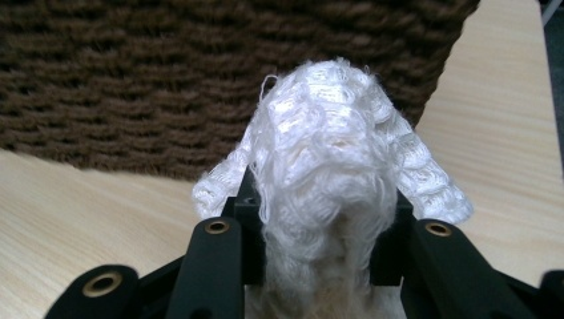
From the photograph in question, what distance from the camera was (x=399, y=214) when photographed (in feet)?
0.245

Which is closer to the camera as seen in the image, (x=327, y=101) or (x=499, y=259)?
(x=327, y=101)

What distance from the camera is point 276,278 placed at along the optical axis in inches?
2.98

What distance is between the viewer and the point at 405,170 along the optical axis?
0.094 m

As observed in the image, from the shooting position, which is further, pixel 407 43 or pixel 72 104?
pixel 72 104

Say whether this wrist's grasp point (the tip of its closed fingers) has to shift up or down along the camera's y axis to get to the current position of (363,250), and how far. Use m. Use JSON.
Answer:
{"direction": "down", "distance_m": 0.017}

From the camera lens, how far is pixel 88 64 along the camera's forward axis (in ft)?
0.393

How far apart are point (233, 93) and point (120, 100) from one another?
0.182 feet

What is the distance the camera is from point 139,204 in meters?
0.165

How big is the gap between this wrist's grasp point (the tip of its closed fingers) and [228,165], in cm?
3.0

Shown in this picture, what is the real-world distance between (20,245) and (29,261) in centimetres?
1.3

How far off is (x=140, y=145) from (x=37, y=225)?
0.245 feet

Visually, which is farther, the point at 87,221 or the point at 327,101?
the point at 87,221

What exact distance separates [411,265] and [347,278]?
0.016 m

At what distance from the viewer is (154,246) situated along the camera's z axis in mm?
149

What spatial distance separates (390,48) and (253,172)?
61mm

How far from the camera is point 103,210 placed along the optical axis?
0.535 ft

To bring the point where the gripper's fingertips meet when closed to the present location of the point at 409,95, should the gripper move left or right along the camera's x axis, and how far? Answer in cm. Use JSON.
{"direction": "right", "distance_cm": 3.4}

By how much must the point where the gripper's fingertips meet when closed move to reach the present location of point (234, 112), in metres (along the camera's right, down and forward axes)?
(-0.029, -0.027, 0.014)

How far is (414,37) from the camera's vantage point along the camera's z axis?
9.3 centimetres

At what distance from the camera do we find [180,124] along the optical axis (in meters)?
0.137

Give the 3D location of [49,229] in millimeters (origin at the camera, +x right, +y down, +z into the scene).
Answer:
(-127, 38, 157)

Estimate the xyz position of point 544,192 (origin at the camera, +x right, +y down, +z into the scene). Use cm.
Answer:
(15.1, 1.9, 16.5)

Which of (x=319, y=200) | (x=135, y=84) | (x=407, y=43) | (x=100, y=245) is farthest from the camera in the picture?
(x=100, y=245)

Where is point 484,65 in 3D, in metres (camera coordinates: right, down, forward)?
(0.173, -0.080, 0.245)

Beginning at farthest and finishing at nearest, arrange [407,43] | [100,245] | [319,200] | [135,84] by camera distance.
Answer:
[100,245] → [135,84] → [407,43] → [319,200]

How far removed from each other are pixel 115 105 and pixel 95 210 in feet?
0.222
